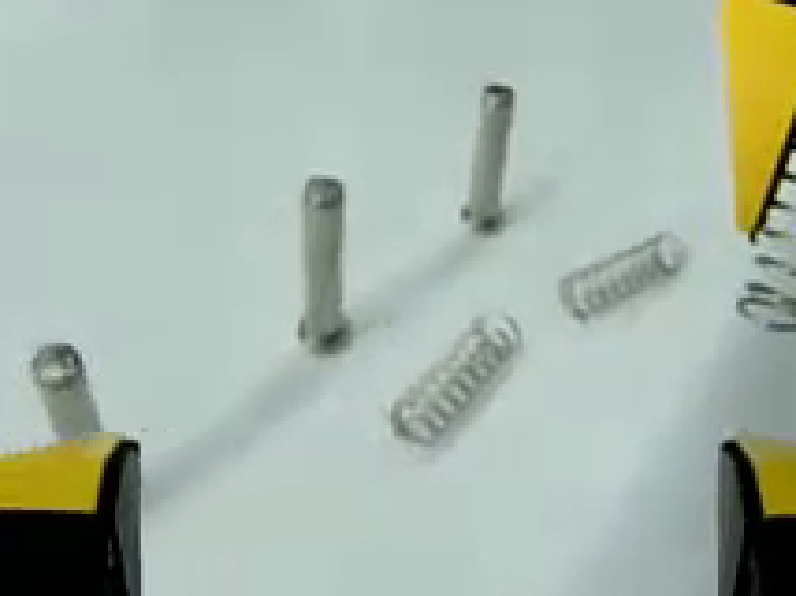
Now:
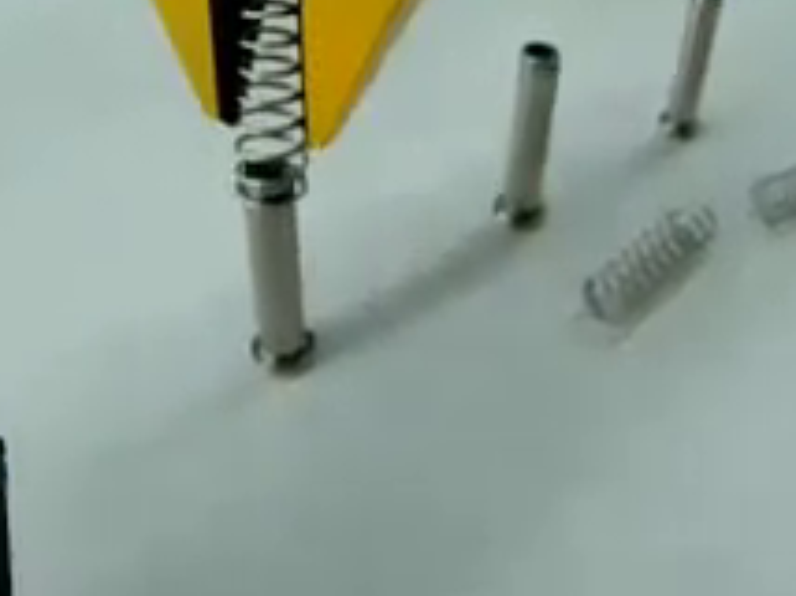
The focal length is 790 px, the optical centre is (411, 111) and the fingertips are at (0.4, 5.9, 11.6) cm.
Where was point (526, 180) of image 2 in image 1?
[325, 306]
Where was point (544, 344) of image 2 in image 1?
[360, 468]
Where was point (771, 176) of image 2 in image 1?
[579, 271]
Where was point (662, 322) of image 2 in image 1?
[478, 432]
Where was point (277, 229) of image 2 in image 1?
[68, 409]
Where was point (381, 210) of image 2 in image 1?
[185, 351]
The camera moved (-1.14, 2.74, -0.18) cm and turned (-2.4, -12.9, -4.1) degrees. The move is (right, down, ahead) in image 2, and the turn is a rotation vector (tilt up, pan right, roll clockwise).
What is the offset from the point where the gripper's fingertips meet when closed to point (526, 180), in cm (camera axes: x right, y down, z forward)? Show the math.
Same point in image 1: (325, 306)
Lens distortion: small
With the camera's turn undone = (325, 306) rotated by (2.4, 12.9, 4.1) degrees = (491, 271)
Parallax in y = 271 - 180 = 91 px
Pixels from centre = 271 - 111 = 160 px
Depth = (focal length * move down - pixels from centre * move ahead) / parallax = (790 * 2.74 - 160 * (-0.18)) / 91 = (2164.6 - (-28.8)) / 91 = 2193.4 / 91 = 24.1 cm
Right of the camera = (x - centre x) * depth / focal length = (526 - 411) * 24.1 / 790 = 3.5 cm
Down from the camera = (y - centre y) * depth / focal length = (180 - 111) * 24.1 / 790 = 2.1 cm
From the fingertips = (right, down, depth) - fingertips = (3.5, 2.1, 24.1) - (0.4, 5.9, 11.6) = (3.1, -3.8, 12.5) cm
If I closed now, would that point be between the fingertips? no
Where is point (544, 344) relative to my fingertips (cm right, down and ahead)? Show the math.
Same point in image 1: (360, 468)
Lens distortion: too large to triangulate
Depth by eye ≈ 20.1 cm
Right of the camera ≈ 3.5 cm
Down from the camera ≈ 6.2 cm
From the fingertips = (right, down, depth) - fingertips = (3.5, 6.2, 20.1) - (0.4, 5.9, 11.6) = (3.1, 0.3, 8.5) cm
If I closed now, would that point be between the fingertips? no
